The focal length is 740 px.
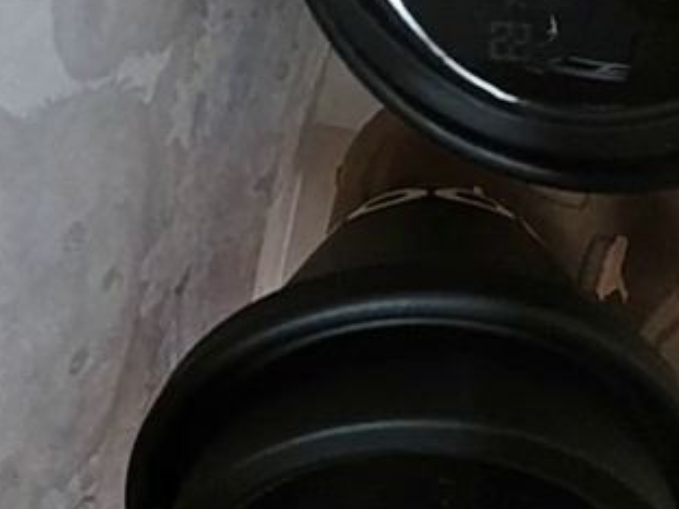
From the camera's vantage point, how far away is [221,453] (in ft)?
0.275

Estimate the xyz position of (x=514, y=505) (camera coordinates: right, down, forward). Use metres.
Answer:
(0.019, 0.028, 0.078)

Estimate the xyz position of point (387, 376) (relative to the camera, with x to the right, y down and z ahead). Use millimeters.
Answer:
(5, 14, 81)

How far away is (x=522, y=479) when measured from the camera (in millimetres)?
77

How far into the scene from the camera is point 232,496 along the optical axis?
0.081m

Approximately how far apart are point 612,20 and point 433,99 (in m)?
0.029

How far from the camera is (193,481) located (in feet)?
0.277

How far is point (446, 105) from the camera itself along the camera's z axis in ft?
0.347

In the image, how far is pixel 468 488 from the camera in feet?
0.256

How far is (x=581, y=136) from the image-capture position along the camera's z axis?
10.2 centimetres

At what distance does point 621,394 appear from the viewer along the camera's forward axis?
3.34 inches

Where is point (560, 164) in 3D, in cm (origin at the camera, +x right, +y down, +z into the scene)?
(3.3, -1.3, 10.5)

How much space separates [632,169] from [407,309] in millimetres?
43

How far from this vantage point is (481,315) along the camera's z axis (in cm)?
8.3
